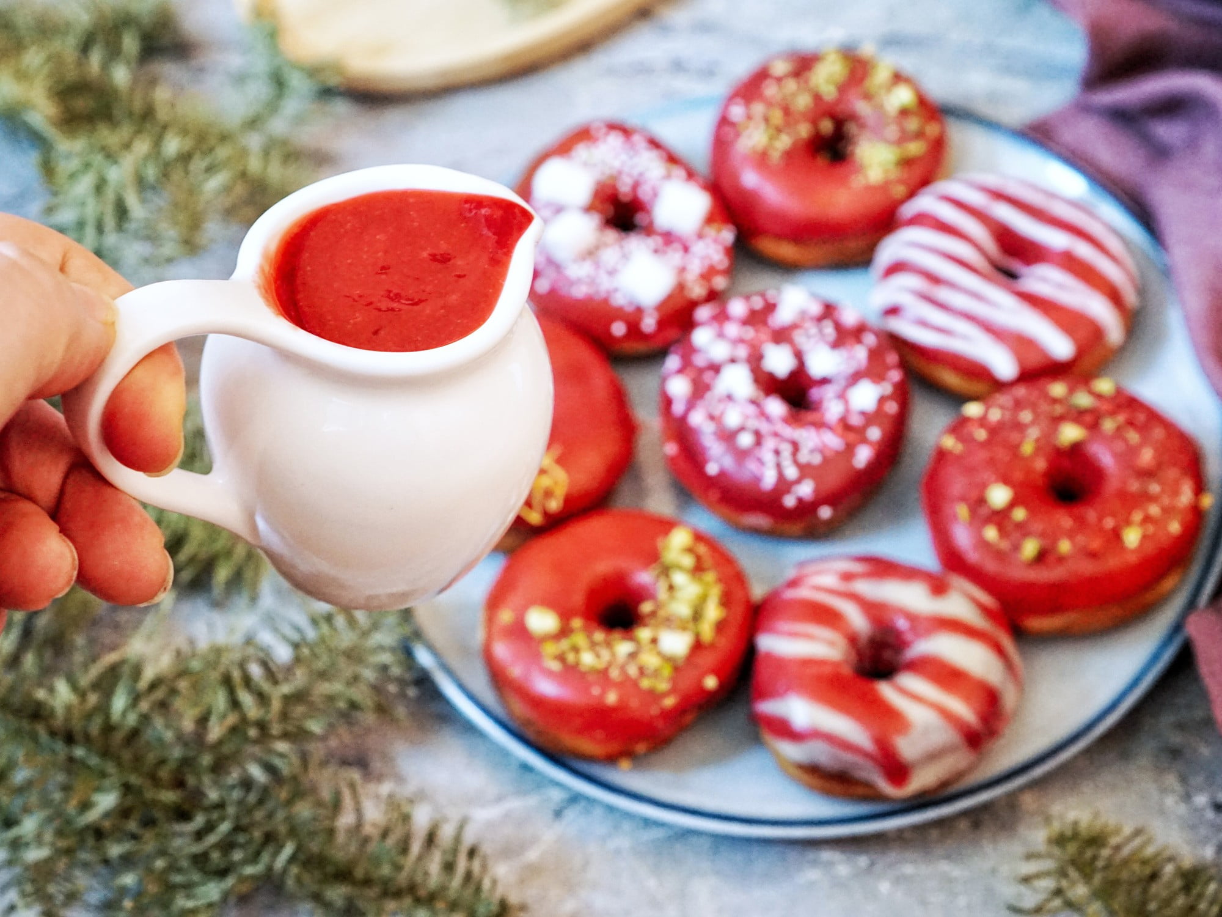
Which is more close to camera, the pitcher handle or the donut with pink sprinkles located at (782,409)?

the pitcher handle

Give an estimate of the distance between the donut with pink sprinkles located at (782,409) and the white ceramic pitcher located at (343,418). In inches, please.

8.7 in

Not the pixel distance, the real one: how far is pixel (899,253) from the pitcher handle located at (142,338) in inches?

11.5 in

